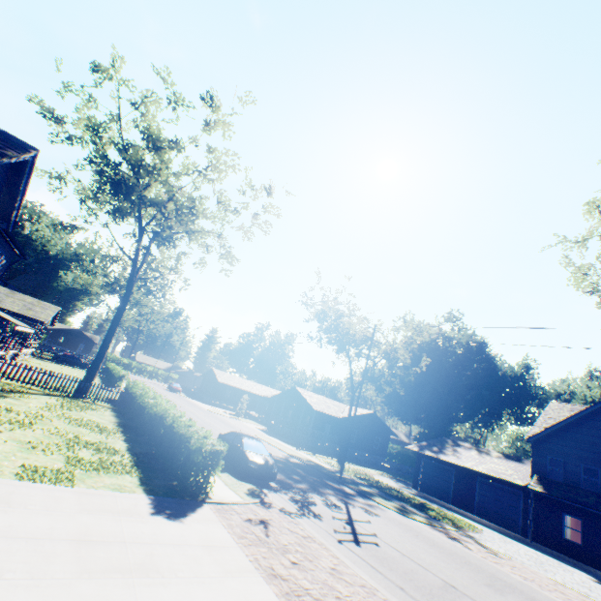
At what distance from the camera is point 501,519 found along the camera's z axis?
958 inches

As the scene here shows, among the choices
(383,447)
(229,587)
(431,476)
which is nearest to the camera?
(229,587)

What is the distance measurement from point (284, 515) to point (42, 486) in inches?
298

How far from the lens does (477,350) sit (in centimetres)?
5453

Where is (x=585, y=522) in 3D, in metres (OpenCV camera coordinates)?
(19.40, 15.08, 20.73)

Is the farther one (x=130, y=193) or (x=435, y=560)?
(x=130, y=193)

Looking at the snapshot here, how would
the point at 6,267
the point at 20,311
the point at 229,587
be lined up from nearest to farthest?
the point at 229,587
the point at 6,267
the point at 20,311

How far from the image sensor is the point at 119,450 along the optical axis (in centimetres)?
1302

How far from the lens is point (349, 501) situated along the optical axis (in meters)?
16.8

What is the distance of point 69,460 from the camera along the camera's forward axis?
33.6 feet

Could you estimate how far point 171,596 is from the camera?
5.54 meters

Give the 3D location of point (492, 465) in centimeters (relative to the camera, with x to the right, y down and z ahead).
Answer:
(1680, 1453, 2684)

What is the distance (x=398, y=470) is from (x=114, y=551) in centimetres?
4114

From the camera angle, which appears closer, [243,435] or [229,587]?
[229,587]

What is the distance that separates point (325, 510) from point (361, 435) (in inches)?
1269

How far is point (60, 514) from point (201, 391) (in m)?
64.3

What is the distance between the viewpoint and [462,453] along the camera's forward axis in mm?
30010

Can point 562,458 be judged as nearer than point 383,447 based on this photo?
Yes

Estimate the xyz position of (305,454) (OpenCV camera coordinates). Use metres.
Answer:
(0.50, 14.84, 29.70)

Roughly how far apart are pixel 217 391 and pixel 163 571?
192ft

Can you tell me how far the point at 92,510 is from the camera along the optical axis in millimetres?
7615

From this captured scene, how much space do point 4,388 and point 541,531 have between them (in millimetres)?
36194

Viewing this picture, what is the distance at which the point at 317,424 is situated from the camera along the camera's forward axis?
45348 millimetres
